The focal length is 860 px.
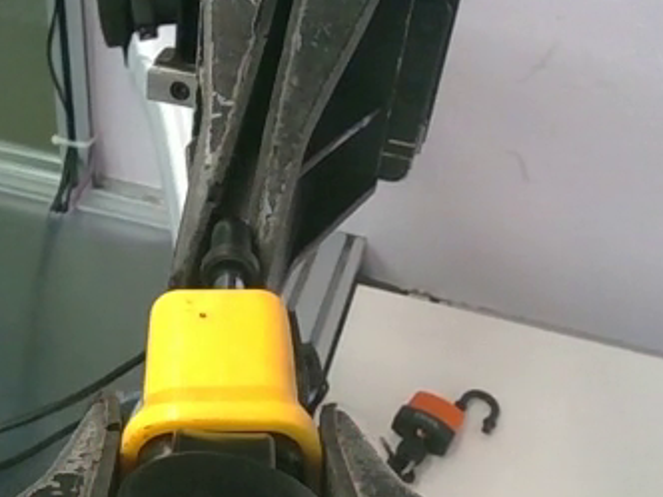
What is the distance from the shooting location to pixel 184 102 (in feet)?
0.823

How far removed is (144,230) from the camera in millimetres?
829

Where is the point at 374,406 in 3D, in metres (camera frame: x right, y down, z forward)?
(0.033, 0.127, 0.691)

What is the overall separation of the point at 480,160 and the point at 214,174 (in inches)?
24.97

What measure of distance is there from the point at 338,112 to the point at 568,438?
549 millimetres

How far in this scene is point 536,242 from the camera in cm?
82.5

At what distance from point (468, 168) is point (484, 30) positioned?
0.126 m

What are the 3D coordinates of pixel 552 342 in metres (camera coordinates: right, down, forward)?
(0.193, 0.085, 0.782)

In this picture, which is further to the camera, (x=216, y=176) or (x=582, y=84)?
(x=582, y=84)

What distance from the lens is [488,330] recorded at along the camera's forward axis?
78.3 cm

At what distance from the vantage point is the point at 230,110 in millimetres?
184

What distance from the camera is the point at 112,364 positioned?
2.233 feet

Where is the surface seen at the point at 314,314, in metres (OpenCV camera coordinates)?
(-0.017, 0.059, 0.764)

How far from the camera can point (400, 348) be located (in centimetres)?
74.7

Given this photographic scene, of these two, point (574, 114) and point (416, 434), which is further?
point (574, 114)

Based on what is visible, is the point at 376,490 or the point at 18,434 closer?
the point at 376,490

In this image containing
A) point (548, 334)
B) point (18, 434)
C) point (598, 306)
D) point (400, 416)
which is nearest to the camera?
point (18, 434)

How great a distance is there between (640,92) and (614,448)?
283mm

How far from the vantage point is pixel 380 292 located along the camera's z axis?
80.7 centimetres

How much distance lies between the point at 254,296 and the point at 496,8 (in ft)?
2.051

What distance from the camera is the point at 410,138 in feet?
0.767

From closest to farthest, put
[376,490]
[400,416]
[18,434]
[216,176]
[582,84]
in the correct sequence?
[376,490], [216,176], [18,434], [400,416], [582,84]

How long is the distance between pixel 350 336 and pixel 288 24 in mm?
576
